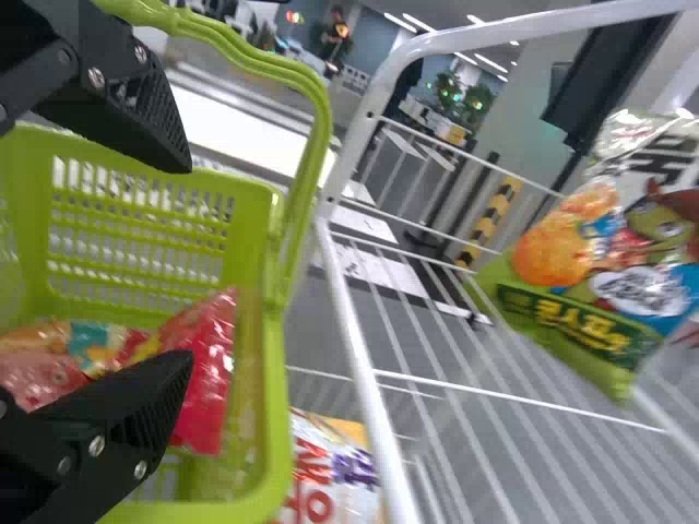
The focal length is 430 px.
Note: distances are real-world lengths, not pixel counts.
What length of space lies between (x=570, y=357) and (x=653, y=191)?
139 millimetres

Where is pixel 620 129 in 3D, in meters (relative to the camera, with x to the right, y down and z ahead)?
(0.241, -0.118, 0.386)

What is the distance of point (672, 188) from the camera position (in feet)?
1.02

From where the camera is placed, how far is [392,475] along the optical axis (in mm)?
165

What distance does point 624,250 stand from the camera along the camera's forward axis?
1.019ft

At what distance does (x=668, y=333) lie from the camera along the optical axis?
278 mm

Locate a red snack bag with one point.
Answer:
[208, 370]

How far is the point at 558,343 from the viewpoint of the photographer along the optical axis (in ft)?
1.04

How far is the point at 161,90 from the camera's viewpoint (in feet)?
0.48

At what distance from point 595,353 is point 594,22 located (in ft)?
0.82

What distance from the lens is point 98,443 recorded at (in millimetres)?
98

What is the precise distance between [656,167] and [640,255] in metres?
0.08

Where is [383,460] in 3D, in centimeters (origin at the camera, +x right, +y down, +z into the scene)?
(1.2, 8.0, 17.1)

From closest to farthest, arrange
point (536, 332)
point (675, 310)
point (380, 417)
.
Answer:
point (380, 417) < point (675, 310) < point (536, 332)

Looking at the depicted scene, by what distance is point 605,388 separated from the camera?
11.59 inches

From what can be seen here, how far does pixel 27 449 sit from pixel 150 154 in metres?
0.11

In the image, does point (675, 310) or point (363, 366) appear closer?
point (363, 366)

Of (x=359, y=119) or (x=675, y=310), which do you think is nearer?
(x=675, y=310)
